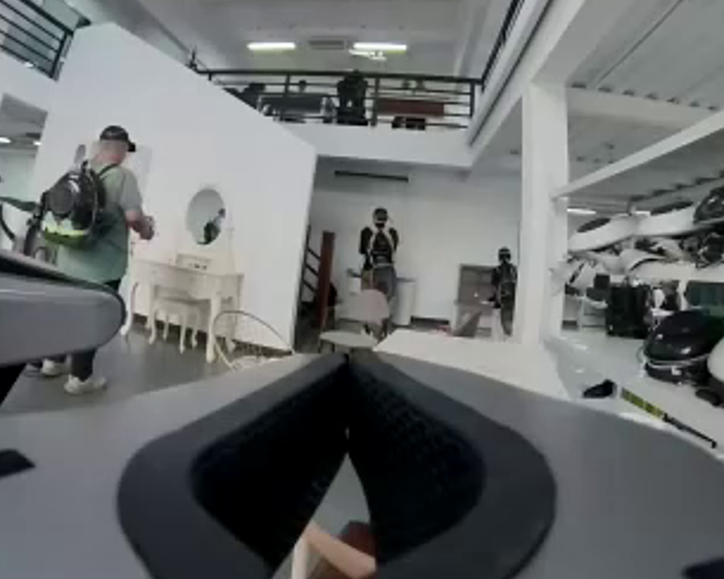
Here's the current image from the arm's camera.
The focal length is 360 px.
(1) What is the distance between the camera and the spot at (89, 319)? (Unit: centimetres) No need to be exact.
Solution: 13 centimetres
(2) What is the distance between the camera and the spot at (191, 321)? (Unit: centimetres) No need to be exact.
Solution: 317 centimetres
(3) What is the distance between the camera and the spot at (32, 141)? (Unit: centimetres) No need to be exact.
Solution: 365 centimetres
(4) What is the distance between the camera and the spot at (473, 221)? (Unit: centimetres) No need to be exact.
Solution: 526 centimetres
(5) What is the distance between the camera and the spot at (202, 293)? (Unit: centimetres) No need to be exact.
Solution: 301 centimetres
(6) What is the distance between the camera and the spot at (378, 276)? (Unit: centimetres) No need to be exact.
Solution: 430 centimetres
